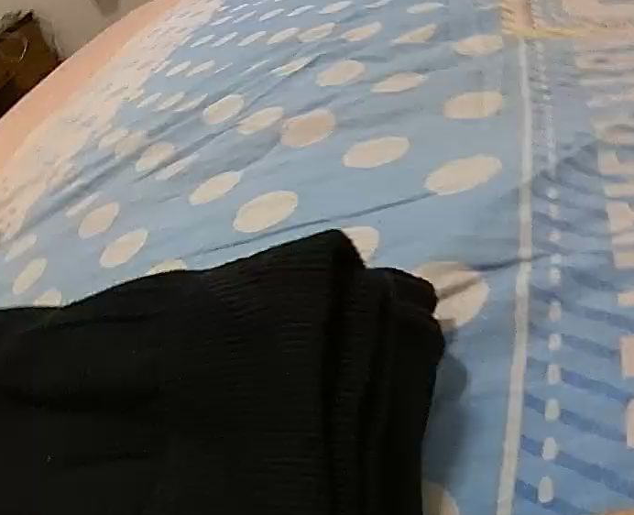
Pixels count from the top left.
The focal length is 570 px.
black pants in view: yes
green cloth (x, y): no green cloth in this image
